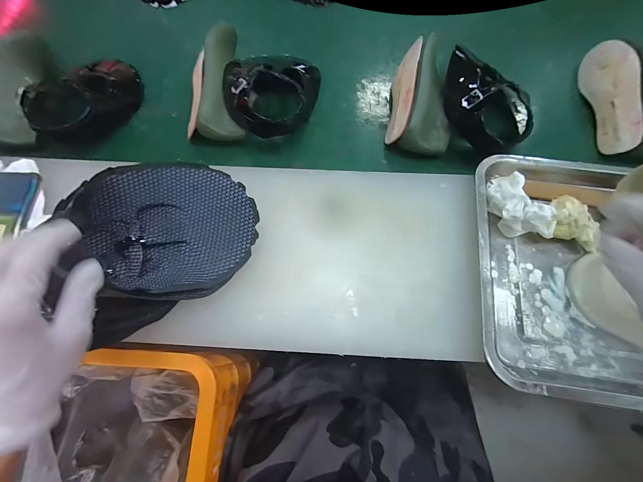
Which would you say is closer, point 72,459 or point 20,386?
point 20,386

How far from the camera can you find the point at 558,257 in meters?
0.355

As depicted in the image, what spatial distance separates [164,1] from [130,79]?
207 mm

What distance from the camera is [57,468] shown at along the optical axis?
14.25 inches

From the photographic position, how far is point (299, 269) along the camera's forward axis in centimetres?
35.2

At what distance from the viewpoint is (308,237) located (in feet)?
1.180

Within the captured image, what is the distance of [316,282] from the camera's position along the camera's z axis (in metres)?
0.349

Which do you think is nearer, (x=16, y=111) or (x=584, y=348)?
(x=584, y=348)

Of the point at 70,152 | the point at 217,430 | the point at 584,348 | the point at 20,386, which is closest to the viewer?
the point at 20,386

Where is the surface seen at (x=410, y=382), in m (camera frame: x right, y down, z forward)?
(0.138, 0.220, 0.433)

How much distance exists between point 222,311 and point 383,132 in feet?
1.238

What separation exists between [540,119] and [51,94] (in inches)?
33.90

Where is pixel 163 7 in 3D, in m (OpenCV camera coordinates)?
(-0.318, -0.471, 0.564)

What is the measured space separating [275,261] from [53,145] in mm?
460

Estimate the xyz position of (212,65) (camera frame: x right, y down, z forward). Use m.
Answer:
(-0.171, -0.276, 0.439)

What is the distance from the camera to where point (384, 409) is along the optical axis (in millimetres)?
367

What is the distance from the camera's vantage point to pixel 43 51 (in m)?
0.494

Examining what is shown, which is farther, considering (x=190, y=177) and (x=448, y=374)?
(x=448, y=374)

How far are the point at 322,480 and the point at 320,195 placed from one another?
32.7 centimetres

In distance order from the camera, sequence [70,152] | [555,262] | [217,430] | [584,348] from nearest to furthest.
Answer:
[584,348] → [555,262] → [217,430] → [70,152]

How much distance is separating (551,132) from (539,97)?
8.2cm

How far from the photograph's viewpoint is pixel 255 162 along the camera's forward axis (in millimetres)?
459

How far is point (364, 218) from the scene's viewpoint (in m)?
0.371
